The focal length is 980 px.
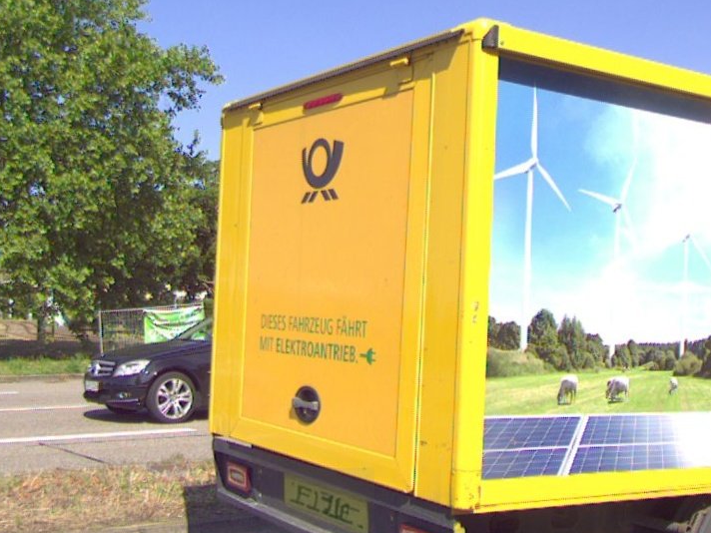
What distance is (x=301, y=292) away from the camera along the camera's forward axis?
2775mm

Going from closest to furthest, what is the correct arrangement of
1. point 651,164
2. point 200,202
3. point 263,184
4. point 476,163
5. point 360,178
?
point 200,202, point 263,184, point 360,178, point 476,163, point 651,164

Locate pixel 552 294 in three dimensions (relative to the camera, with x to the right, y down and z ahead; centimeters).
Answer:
(65, 9, 332)

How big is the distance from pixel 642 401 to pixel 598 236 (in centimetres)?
59

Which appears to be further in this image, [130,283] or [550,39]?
[550,39]

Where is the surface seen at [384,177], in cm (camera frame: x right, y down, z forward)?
(8, -26, 294)

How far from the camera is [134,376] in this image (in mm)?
2734

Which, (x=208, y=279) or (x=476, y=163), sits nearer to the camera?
(x=208, y=279)

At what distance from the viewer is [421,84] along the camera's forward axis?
301 centimetres

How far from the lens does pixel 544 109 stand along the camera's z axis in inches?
130

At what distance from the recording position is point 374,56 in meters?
2.92

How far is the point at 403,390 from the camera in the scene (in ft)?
9.81

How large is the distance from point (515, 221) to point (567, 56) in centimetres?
55

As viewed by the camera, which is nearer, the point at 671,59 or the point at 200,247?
the point at 200,247

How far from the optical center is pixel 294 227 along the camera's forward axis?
276 cm

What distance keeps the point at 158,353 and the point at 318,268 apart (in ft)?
1.67

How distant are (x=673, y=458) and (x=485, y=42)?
5.28ft

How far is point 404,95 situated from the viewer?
300cm

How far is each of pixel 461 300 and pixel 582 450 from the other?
75 cm

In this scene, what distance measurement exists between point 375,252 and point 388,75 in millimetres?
511

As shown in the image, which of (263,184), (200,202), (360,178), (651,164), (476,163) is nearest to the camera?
(200,202)

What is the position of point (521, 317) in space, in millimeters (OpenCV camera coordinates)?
(535, 160, 3239)

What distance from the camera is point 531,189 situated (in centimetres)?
327
